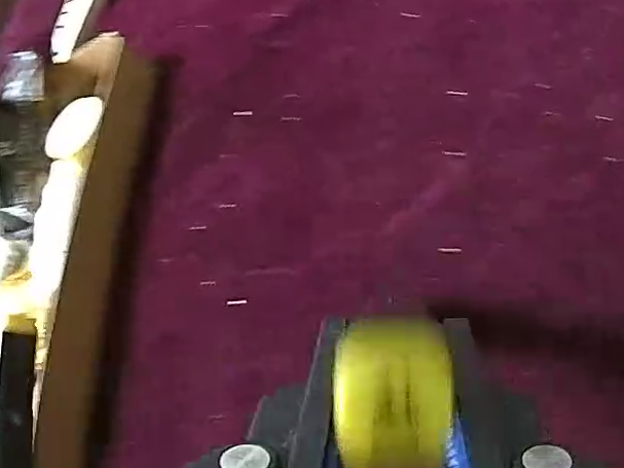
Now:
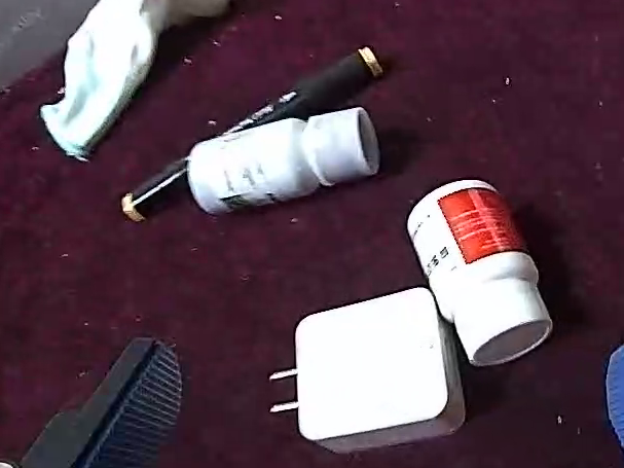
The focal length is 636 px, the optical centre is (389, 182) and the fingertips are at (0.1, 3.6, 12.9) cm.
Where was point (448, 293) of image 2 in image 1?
out of view
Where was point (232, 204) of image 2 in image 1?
out of view
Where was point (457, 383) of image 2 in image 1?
out of view
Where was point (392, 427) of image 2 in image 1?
out of view
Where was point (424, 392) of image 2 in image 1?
out of view
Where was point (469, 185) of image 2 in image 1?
out of view
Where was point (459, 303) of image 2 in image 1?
out of view
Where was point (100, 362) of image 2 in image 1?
[479, 141]
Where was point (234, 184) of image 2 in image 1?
out of view
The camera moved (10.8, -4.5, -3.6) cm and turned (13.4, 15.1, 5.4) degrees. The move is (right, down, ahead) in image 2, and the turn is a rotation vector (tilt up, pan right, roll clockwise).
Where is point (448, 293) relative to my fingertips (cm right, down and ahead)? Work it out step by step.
Same point in image 1: out of view, so can't triangulate
Depth by eye ≈ 19.0 cm
Right of the camera = (x − centre x) × depth ÷ focal length = (448 − 389) × 19.0 ÷ 636 = 1.8 cm
Down from the camera = (y − centre y) × depth ÷ focal length = (293 − 182) × 19.0 ÷ 636 = 3.3 cm
From the fingertips = (right, down, depth) − fingertips = (1.8, 3.3, 19.0) − (0.1, 3.6, 12.9) = (1.7, -0.3, 6.1) cm
Would closing now pinch that exact spot? no
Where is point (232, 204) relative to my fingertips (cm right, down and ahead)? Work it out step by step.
Same point in image 1: out of view, so can't triangulate
Depth by eye ≈ 26.6 cm
Right of the camera = (x − centre x) × depth ÷ focal length = (232 − 389) × 26.6 ÷ 636 = -6.6 cm
Down from the camera = (y − centre y) × depth ÷ focal length = (204 − 182) × 26.6 ÷ 636 = 0.9 cm
From the fingertips = (right, down, depth) − fingertips = (-6.6, 0.9, 26.6) − (0.1, 3.6, 12.9) = (-6.7, -2.7, 13.7) cm
Would closing now pinch that exact spot? no
